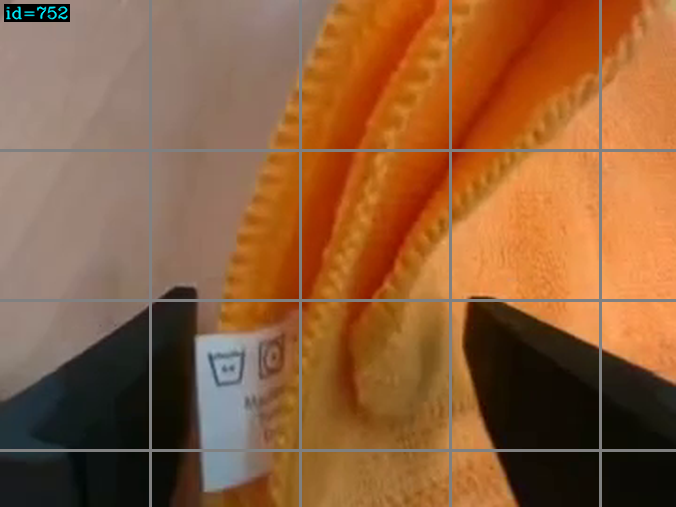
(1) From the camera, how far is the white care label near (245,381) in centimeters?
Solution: 8.2
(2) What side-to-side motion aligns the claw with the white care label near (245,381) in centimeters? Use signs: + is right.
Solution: -1.4
